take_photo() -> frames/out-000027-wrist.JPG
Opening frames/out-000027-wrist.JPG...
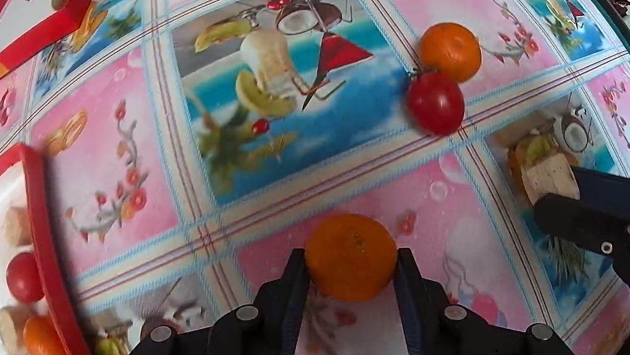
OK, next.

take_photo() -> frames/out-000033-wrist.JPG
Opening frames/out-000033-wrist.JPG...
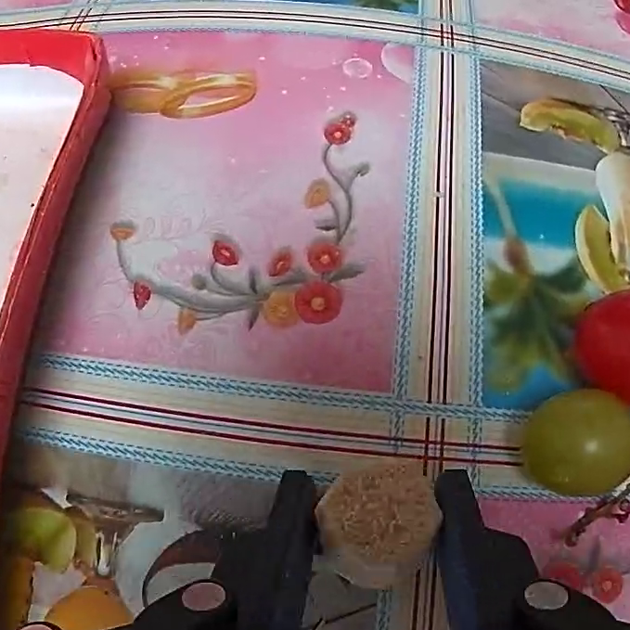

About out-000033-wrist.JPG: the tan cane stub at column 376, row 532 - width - 2.3 cm
